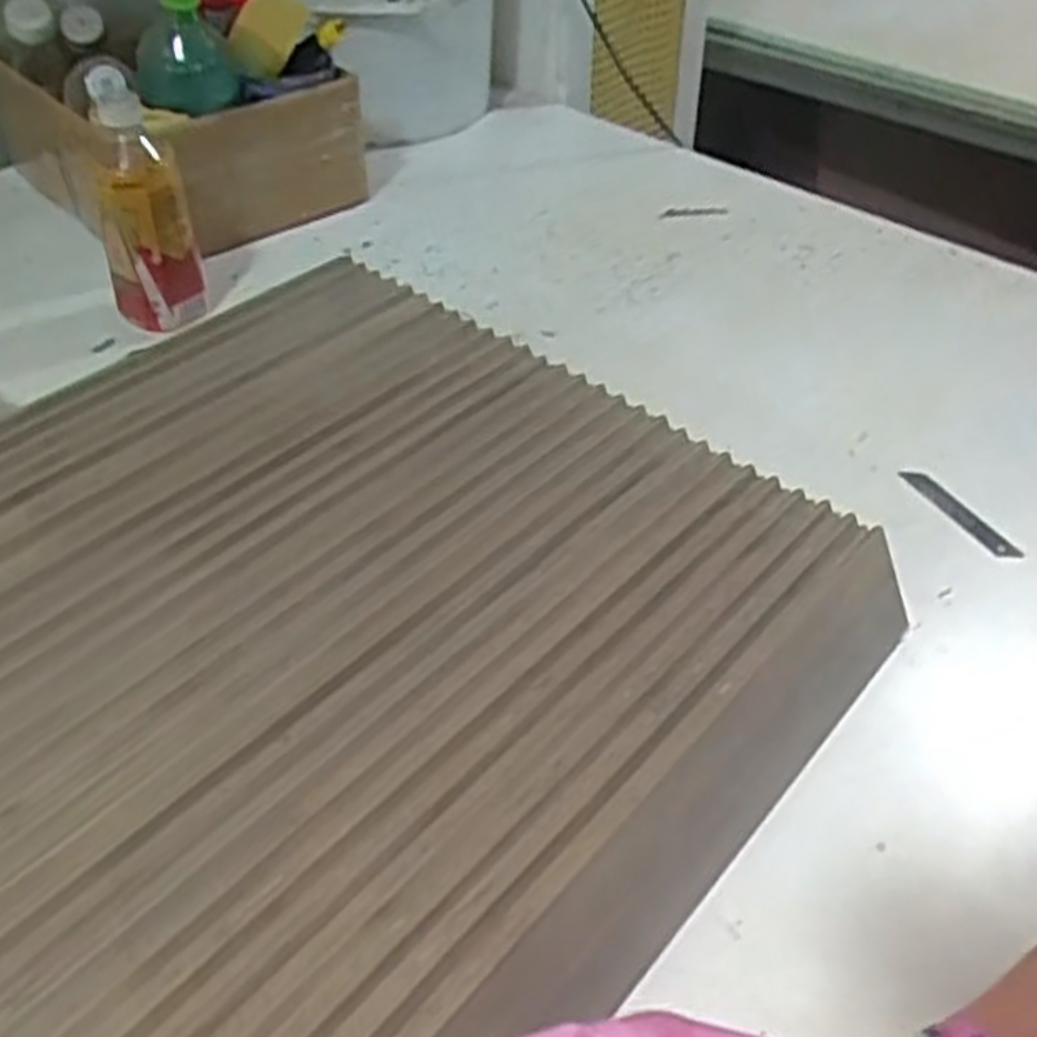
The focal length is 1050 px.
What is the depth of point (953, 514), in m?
0.740
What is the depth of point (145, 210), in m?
0.813
